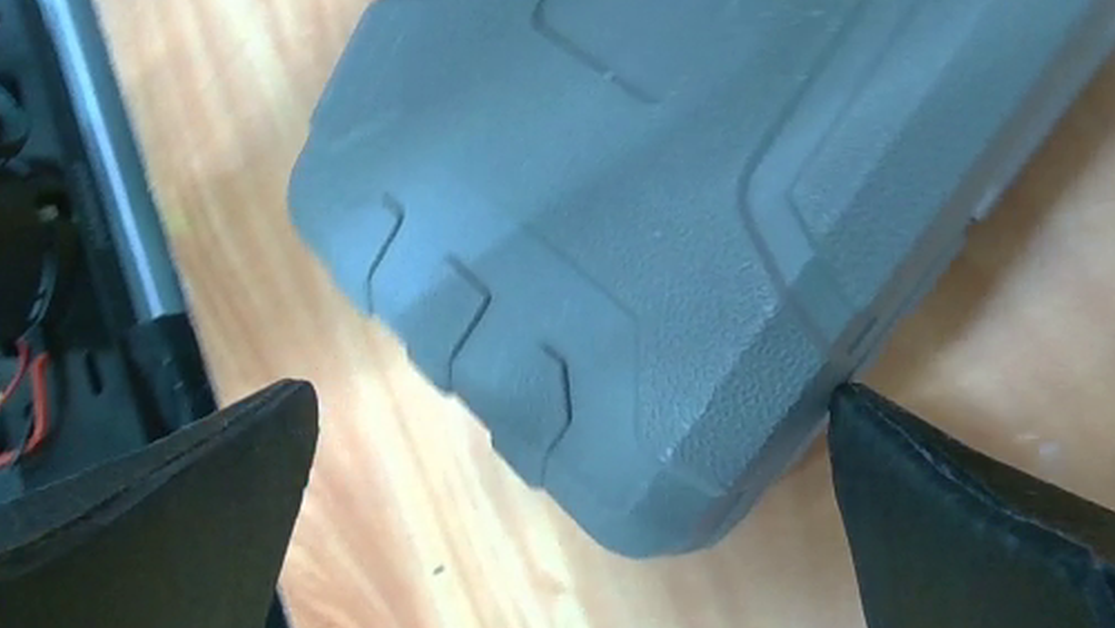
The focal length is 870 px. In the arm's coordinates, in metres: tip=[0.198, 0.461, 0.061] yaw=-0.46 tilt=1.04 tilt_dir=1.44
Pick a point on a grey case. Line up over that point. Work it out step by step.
Grey case: pixel (684, 96)
Spot straight below the gripper: (568, 404)
Gap right in the picture ≈ 0.025 m
Gap up in the picture ≈ 0.048 m
Picture right, in the arm's axes = (cos(yaw), sin(yaw)) = (cos(-0.46), sin(-0.46)) = (0.896, -0.444)
Picture up, in the arm's axes = (-sin(yaw), cos(yaw)) = (0.444, 0.896)
Move = gap right × picture right + gap up × picture up = 0.025 × (0.896, -0.444) + 0.048 × (0.444, 0.896) = (0.044, 0.032) m
Goal = tip + move = (0.198, 0.461) + (0.044, 0.032) = (0.242, 0.493) m
Length of the move = √(0.044² + 0.032²) = 0.054 m
Lined up to begin with (within 0.02 m)? 0.054 ≥ 0.02, so no
